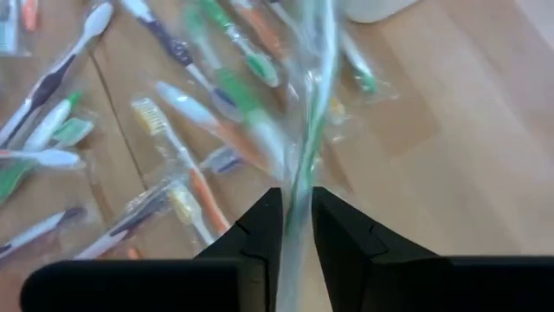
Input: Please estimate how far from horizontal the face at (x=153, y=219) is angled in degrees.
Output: 0°
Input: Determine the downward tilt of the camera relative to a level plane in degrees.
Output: 79°
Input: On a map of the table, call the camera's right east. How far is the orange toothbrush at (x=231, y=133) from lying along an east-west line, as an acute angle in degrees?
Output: 35°
